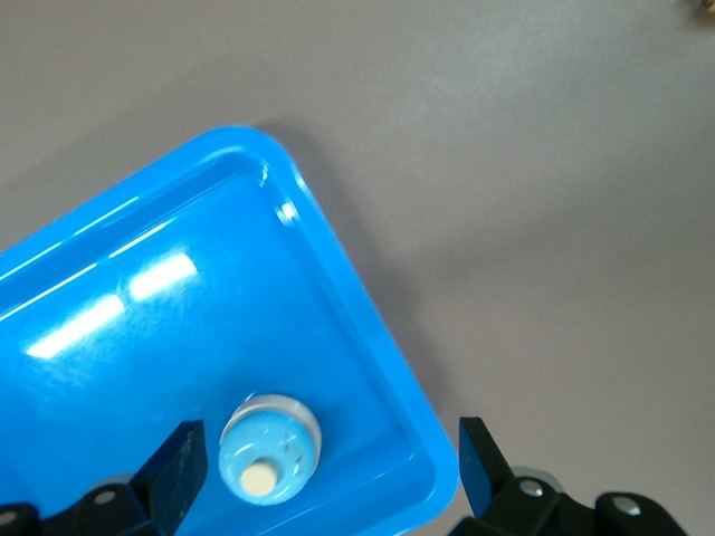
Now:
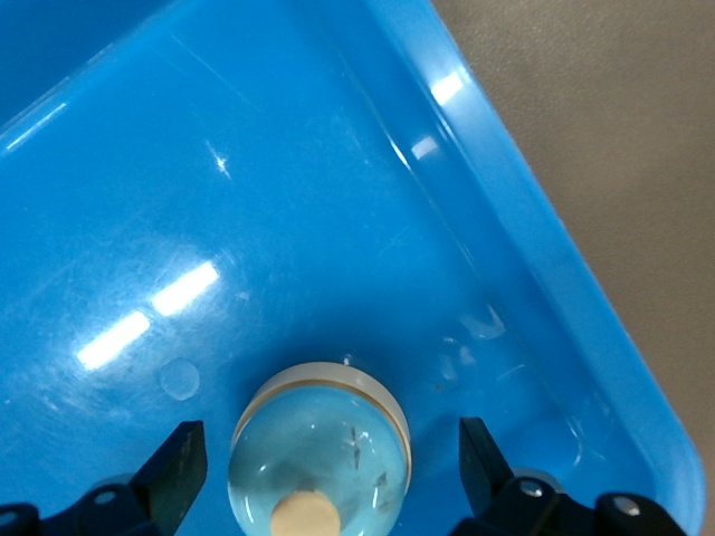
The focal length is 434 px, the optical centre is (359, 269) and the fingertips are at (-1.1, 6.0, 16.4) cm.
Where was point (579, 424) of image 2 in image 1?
[412, 438]
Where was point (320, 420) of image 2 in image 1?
[270, 428]
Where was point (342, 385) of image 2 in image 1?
[285, 410]
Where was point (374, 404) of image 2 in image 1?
[301, 420]
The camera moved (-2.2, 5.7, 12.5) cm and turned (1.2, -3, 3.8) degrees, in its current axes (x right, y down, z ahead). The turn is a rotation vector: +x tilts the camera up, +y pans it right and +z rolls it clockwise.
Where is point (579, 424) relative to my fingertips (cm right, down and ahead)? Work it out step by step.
In image 1: (412, 438)
Lens distortion: small
Corrected for the turn = (412, 438) rotated by (-1.2, 3, -3.8) degrees = (447, 445)
Parallax in x = 447 - 579 = -132 px
Pixels from centre = 447 - 359 = 88 px
Depth = (focal length * move right - pixels from centre * move ahead) / parallax = (434 * (-2.2) - 88 * 12.5) / (-132) = (-954.8 - 1100) / (-132) = -2054.8 / (-132) = 15.6 cm
Right of the camera = (x - centre x) * depth / focal length = (579 - 359) * 15.6 / 434 = 7.9 cm
Down from the camera = (y - centre y) * depth / focal length = (424 - 269) * 15.6 / 434 = 5.6 cm
Offset = (right, down, depth) - fingertips = (7.9, 5.6, 15.6) - (-1.1, 6.0, 16.4) = (9.0, -0.4, -0.8) cm
Between the fingers? no
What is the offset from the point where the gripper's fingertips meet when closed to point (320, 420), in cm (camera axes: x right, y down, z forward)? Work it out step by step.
In image 1: (270, 428)
Lens distortion: small
Corrected for the turn = (270, 428) rotated by (-1.2, 3, -3.8) degrees = (304, 442)
Parallax in y = 442 - 420 = 22 px
Pixels from centre = 442 - 269 = 173 px
Depth = (focal length * move down - pixels from centre * move ahead) / parallax = (434 * 5.7 - 173 * 12.5) / 22 = (2473.8 - 2162.5) / 22 = 311.3 / 22 = 14.2 cm
Right of the camera = (x - centre x) * depth / focal length = (320 - 359) * 14.2 / 434 = -1.3 cm
Down from the camera = (y - centre y) * depth / focal length = (420 - 269) * 14.2 / 434 = 4.9 cm
Offset = (right, down, depth) - fingertips = (-1.3, 4.9, 14.2) - (-1.1, 6.0, 16.4) = (-0.2, -1.1, -2.2) cm
Between the fingers? maybe
